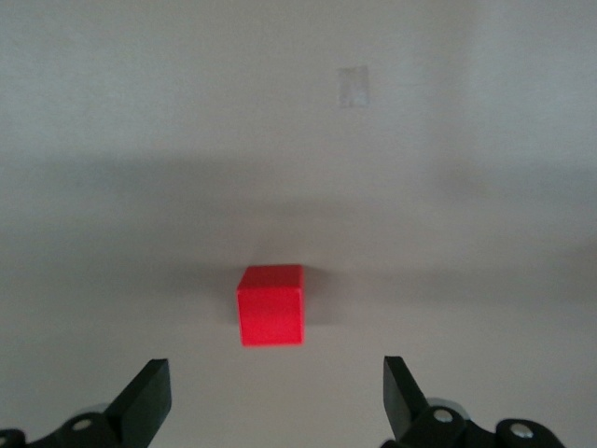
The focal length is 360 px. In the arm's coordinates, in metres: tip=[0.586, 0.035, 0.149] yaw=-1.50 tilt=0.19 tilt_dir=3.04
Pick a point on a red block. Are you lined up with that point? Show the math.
Red block: pixel (270, 289)
Going straight down, the gripper lands at: (294, 254)
Error right in the image ≈ -0.016 m
Error up in the image ≈ -0.013 m
Image right, in the arm's axes = (cos(yaw), sin(yaw)) = (cos(-1.50), sin(-1.50)) = (0.071, -0.997)
Image up, in the arm's axes = (-sin(yaw), cos(yaw)) = (0.997, 0.071)
Move = error right × image right + error up × image up = -0.016 × (0.071, -0.997) + (-0.013) × (0.997, 0.071) = (-0.014, 0.015) m
Target = tip + move = (0.586, 0.035) + (-0.014, 0.015) = (0.572, 0.050) m
Length of the move = √((-0.014)² + 0.015²) = 0.021 m
Lined up (within 0.02 m)? 0.021 ≥ 0.02, so no
